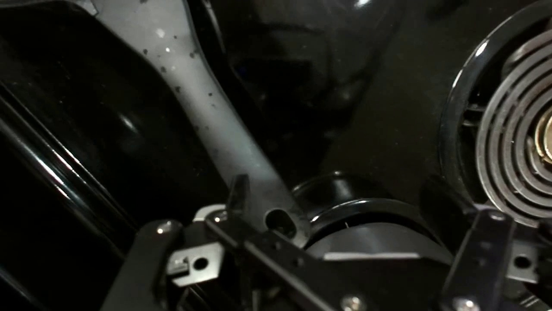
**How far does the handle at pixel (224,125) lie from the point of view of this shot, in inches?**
7.2 inches.

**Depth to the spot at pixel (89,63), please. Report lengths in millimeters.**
260 millimeters.

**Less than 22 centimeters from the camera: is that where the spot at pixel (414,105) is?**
No.

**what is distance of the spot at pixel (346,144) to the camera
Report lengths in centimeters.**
29.1 centimeters.

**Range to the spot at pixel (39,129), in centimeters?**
26.7 centimeters.

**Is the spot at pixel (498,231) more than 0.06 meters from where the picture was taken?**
Yes.

